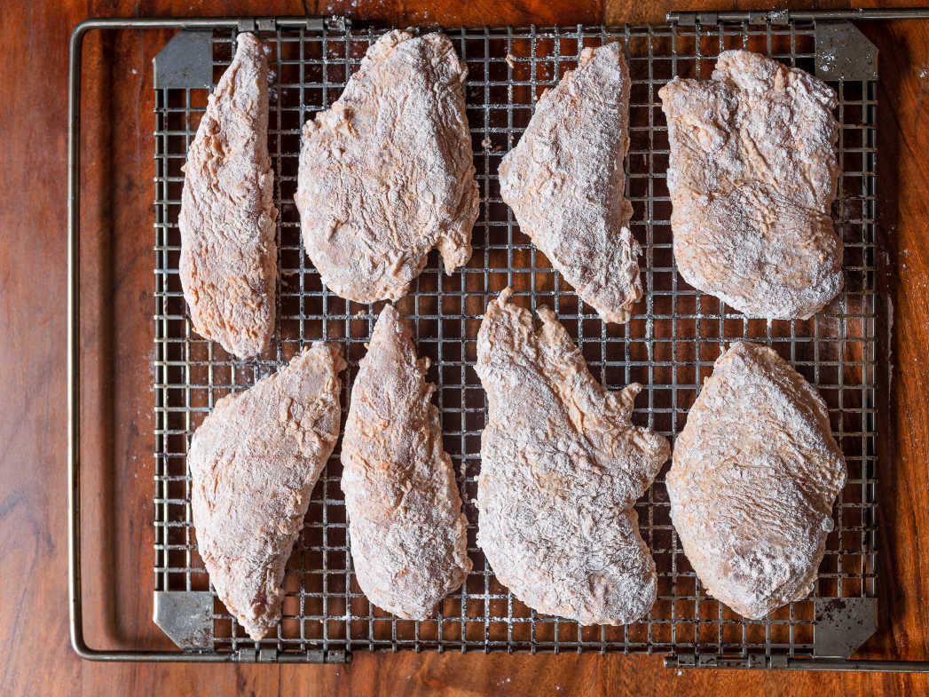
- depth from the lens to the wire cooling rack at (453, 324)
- around 42.8 centimetres
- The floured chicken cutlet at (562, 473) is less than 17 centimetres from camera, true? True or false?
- false
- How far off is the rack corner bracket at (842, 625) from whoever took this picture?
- around 42.0 centimetres
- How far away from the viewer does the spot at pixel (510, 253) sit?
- around 42.5 centimetres
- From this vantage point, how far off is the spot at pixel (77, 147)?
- around 42.1 centimetres
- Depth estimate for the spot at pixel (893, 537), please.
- around 42.8 centimetres
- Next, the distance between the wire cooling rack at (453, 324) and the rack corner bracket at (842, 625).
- around 21.9 centimetres
